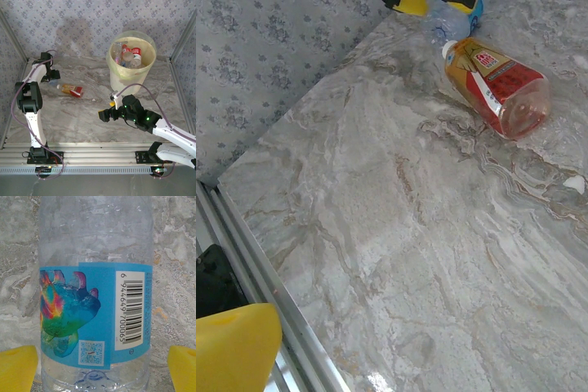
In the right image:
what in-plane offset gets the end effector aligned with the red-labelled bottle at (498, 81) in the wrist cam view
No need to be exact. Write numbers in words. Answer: right by three inches, up by two inches
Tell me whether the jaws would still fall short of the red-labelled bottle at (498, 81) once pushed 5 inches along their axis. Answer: yes
